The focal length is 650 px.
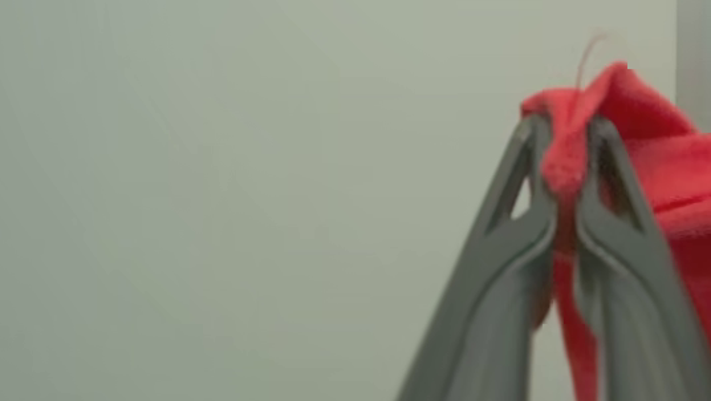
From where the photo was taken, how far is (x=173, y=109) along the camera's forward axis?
0.483 m

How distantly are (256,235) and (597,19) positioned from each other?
0.280m

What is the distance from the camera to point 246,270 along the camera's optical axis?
0.499m

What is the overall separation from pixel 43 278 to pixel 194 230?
111 mm

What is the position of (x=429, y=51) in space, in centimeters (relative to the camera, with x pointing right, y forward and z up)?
(4.8, 43.9, 10.1)

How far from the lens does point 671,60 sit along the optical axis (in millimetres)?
409

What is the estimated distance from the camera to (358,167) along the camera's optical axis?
46.8 centimetres

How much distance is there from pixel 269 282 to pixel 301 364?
6.4 centimetres

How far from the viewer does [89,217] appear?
0.512 metres

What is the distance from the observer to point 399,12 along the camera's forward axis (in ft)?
1.434

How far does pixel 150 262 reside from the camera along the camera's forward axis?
1.677ft

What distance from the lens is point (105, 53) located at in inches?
19.05

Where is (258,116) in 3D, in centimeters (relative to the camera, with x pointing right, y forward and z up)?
(-6.4, 47.2, 5.8)

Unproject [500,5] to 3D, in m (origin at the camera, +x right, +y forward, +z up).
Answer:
(0.095, 0.422, 0.131)

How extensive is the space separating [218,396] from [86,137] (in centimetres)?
20.2

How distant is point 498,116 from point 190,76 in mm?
209

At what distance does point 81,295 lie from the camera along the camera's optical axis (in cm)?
52.6
